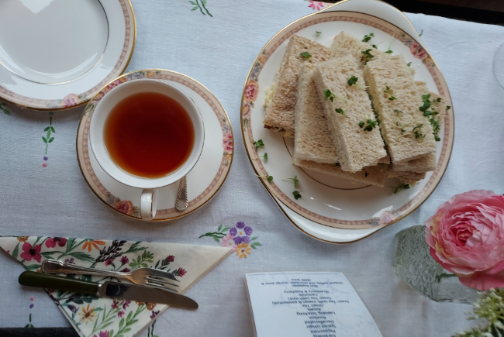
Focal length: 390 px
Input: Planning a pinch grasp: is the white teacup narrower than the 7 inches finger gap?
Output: yes
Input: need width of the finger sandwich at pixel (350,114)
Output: 1.7 inches
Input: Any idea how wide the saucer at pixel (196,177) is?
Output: 5.8 inches
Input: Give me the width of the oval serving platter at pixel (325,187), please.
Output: 8.5 inches
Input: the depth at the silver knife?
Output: 14.3 inches
